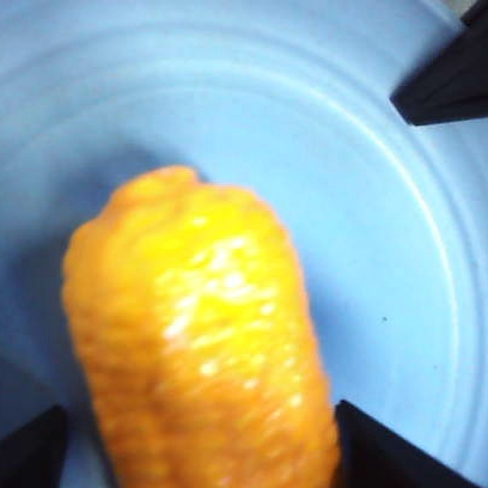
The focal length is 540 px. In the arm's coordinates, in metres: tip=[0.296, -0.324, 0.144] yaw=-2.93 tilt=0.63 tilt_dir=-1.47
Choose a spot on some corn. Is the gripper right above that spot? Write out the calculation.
Corn: pixel (194, 395)
Spot straight below the gripper: (207, 418)
Error right in the image ≈ -0.006 m
Error up in the image ≈ 0.002 m
Image right, in the arm's axes = (cos(yaw), sin(yaw)) = (cos(-2.93), sin(-2.93)) = (-0.978, -0.210)
Image up, in the arm's axes = (-sin(yaw), cos(yaw)) = (0.210, -0.978)
Move = error right × image right + error up × image up = -0.006 × (-0.978, -0.210) + 0.002 × (0.210, -0.978) = (0.006, -0.001) m
Goal = tip + move = (0.296, -0.324) + (0.006, -0.001) = (0.302, -0.325) m
Length of the move = √(0.006² + (-0.001)²) = 0.006 m
Lined up (within 0.02 m)? 0.006 < 0.02, so yes
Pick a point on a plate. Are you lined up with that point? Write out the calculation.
Plate: pixel (409, 239)
Spot straight below the gripper: (207, 418)
Error right in the image ≈ 0.060 m
Error up in the image ≈ 0.051 m
Image right, in the arm's axes = (cos(yaw), sin(yaw)) = (cos(-2.93), sin(-2.93)) = (-0.978, -0.210)
Image up, in the arm's axes = (-sin(yaw), cos(yaw)) = (0.210, -0.978)
Move = error right × image right + error up × image up = 0.060 × (-0.978, -0.210) + 0.051 × (0.210, -0.978) = (-0.048, -0.062) m
Goal = tip + move = (0.296, -0.324) + (-0.048, -0.062) = (0.248, -0.386) m
Length of the move = √((-0.048)² + (-0.062)²) = 0.078 m
Lined up (within 0.02 m)? 0.078 ≥ 0.02, so no
